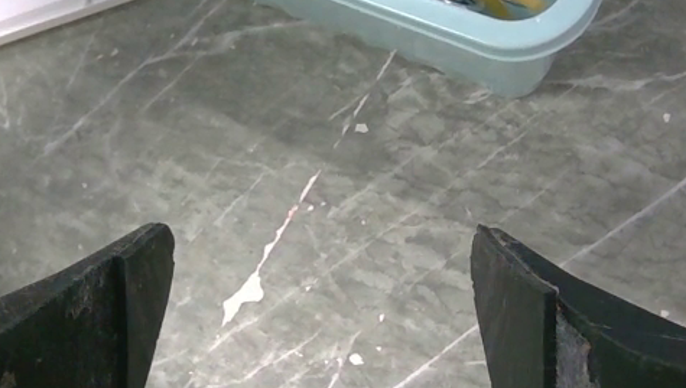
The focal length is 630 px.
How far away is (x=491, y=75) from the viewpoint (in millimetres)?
336

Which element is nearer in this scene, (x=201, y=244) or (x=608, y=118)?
(x=608, y=118)

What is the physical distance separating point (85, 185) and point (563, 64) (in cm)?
33.6

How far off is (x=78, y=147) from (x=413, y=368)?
11.29 inches

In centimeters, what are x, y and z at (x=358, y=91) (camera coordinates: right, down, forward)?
(1.0, -6.7, 40.4)

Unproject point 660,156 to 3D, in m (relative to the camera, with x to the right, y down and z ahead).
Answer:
(0.177, -0.021, 0.346)

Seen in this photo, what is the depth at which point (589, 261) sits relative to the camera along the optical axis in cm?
34.8

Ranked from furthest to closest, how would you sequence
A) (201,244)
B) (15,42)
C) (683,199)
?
1. (15,42)
2. (201,244)
3. (683,199)

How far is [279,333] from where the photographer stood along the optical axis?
392 mm

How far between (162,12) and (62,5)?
0.09 meters

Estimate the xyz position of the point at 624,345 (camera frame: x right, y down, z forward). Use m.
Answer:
(0.034, 0.018, 0.075)

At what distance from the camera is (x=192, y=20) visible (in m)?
0.45

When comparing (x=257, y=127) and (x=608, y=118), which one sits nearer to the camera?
(x=608, y=118)

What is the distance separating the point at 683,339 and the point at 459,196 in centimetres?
29.7

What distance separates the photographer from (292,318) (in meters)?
0.39

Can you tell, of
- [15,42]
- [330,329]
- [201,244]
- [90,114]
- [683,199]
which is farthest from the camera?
[15,42]

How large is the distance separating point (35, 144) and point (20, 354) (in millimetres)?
438

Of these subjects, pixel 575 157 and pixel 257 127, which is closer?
pixel 575 157

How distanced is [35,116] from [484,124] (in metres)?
0.34

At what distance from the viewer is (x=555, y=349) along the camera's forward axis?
0.296ft

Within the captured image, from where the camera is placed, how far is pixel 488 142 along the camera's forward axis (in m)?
0.38

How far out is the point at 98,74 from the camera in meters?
0.47

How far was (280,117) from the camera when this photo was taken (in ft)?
1.37
